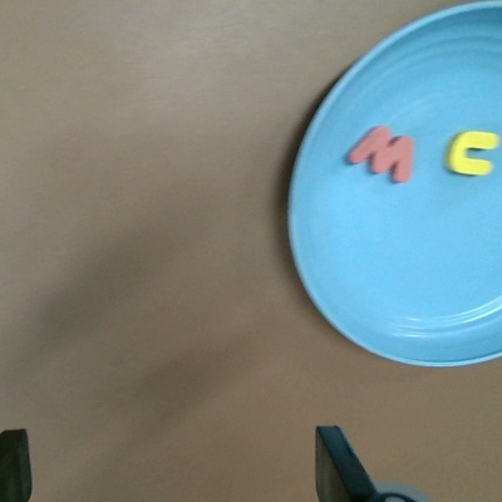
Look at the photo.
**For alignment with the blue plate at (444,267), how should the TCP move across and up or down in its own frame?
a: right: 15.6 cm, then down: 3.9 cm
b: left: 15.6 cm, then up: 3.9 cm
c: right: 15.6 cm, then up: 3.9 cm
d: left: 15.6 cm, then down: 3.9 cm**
c

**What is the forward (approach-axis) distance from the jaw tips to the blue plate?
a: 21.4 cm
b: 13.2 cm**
b

